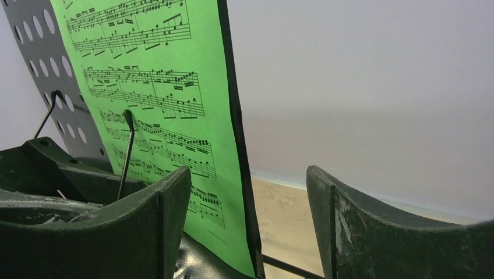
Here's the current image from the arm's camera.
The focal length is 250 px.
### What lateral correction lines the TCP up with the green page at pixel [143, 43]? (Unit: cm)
left 6.6

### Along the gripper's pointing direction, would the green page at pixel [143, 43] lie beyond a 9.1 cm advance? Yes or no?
no

